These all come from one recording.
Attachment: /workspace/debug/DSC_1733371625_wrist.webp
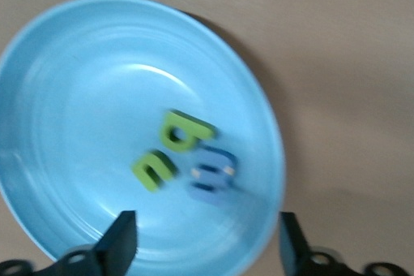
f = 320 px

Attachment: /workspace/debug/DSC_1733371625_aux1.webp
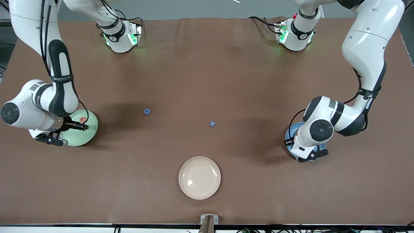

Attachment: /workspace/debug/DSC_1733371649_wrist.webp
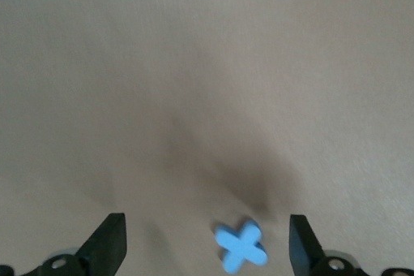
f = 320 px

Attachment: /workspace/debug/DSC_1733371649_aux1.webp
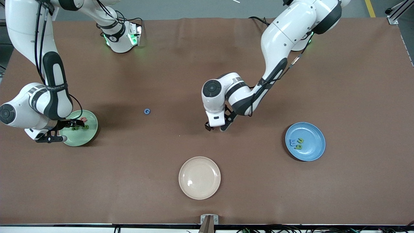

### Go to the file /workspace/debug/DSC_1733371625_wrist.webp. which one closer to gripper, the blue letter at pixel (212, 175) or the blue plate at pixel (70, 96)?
blue letter

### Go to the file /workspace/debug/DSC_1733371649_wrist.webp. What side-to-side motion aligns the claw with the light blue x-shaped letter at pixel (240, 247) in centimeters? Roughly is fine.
right by 2

